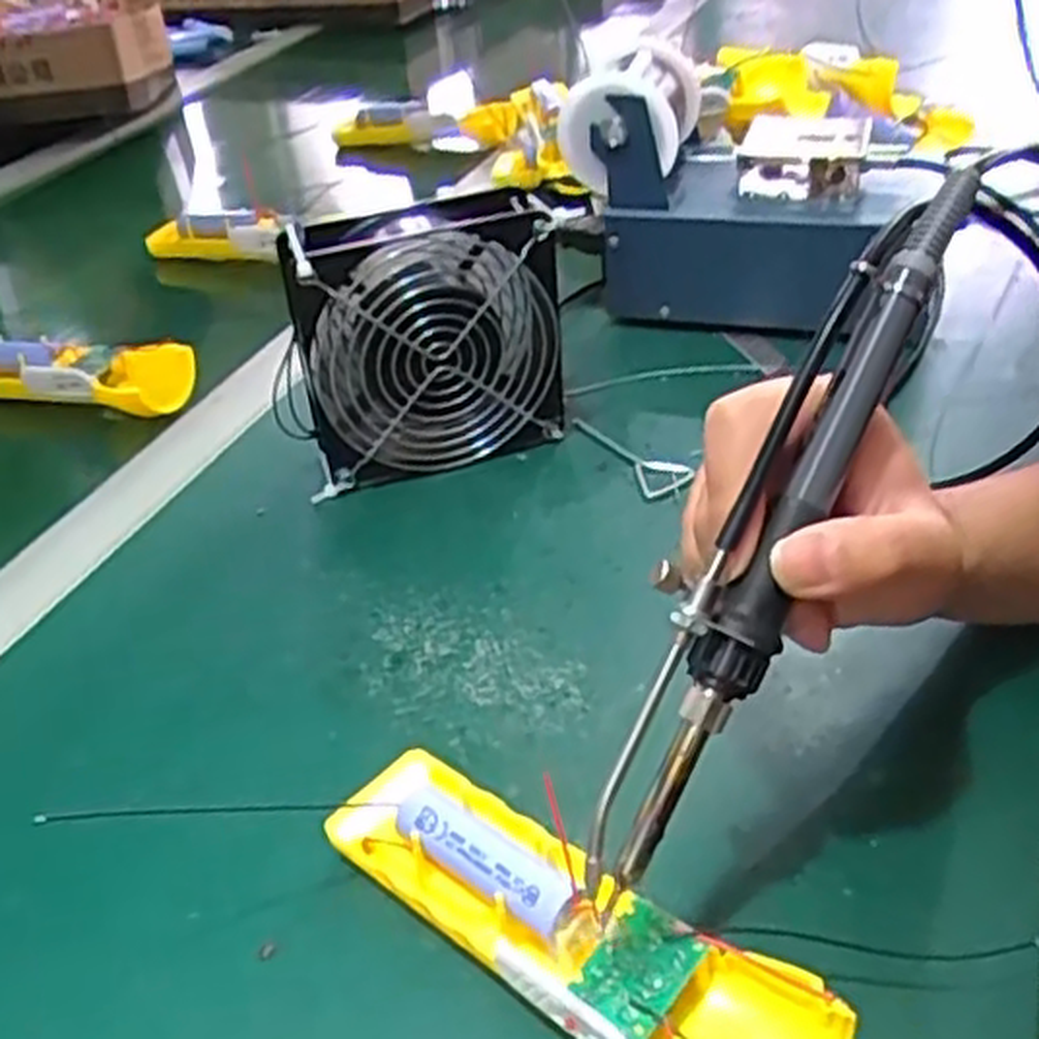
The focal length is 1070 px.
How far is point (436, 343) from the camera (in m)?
0.491
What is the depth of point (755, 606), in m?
0.259
